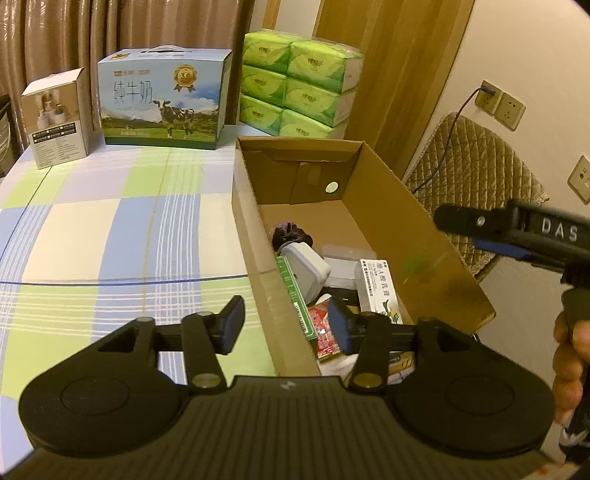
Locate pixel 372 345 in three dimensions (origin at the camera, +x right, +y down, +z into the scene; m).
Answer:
(0.026, 0.034, 0.077)

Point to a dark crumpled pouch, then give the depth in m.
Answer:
[291,234], 0.384 m

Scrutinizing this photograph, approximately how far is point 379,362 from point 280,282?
0.148 metres

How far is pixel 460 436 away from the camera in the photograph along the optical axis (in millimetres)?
36

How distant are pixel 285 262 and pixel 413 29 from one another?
746 millimetres

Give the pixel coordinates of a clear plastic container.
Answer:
[341, 271]

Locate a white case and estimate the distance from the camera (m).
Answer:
(306,268), 0.316 m

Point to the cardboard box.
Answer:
[254, 236]

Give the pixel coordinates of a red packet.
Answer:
[324, 329]

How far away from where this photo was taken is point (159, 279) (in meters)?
0.331

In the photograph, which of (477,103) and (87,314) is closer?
(87,314)

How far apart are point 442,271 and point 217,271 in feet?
0.953

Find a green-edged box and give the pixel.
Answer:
(295, 295)

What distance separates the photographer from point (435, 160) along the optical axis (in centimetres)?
75.7

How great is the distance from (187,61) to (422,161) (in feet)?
2.433

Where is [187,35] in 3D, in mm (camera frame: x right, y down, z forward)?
(-484, -967, 1010)

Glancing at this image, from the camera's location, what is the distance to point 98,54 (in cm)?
86.2

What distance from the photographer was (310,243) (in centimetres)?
38.4

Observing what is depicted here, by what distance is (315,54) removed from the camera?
0.461 metres

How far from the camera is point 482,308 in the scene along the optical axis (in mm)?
240

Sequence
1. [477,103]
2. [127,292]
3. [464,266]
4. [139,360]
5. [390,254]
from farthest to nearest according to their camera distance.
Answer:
[477,103] > [390,254] > [127,292] > [464,266] > [139,360]

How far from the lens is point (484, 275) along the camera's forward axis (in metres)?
0.680

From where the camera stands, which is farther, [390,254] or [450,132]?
[450,132]
